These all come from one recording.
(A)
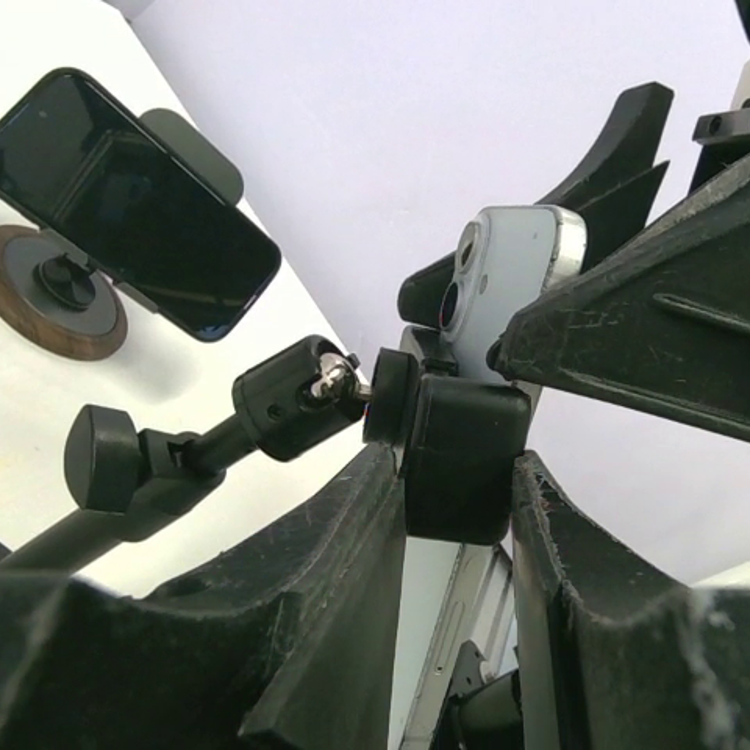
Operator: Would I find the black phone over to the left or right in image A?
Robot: left
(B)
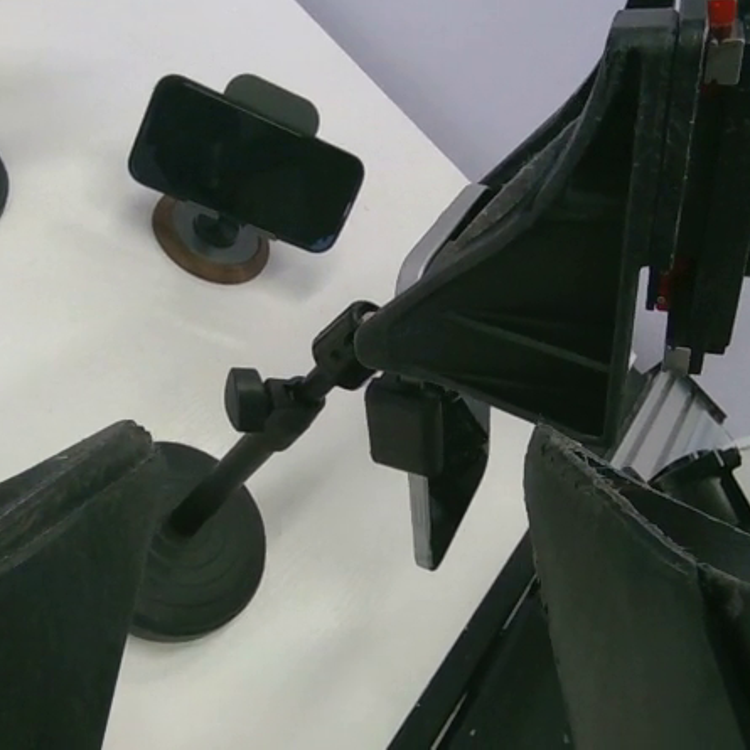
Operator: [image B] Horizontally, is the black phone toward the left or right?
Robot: left
